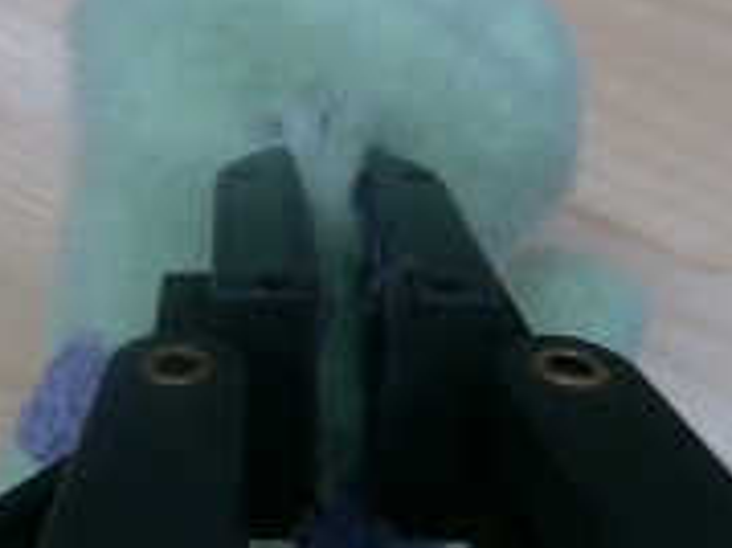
What's the distance between the surface at 529,157 and the surface at 488,202 in mm? Answer in a sentence.

In the real scene, the surface at 529,157 and the surface at 488,202 are separated by 12 mm, point to point.

What distance is the surface at 47,47 from the camera at in mm? Answer in a sentence.

In this image, the depth of the surface at 47,47 is roughly 228 mm.

the surface at 488,202 vs the surface at 488,378, which is further away
Answer in a sentence.

Comparing the surface at 488,378 and the surface at 488,202, the more distant object is the surface at 488,202.

Please estimate how far the surface at 488,378 lies from the surface at 47,47. Answer in mm. Answer in a sentence.

The straight-line distance between the surface at 488,378 and the surface at 47,47 is 193 mm.

Out of the surface at 545,169 and the surface at 288,390, which is closer in? Answer in a sentence.

Depth-wise, of the surface at 545,169 and the surface at 288,390, the nearer is the surface at 288,390.

Compute the norm of the vector from the surface at 288,390 to the surface at 717,239. Answer in mm. Answer in a sentence.

The 3D distance between the surface at 288,390 and the surface at 717,239 comes to 187 mm.

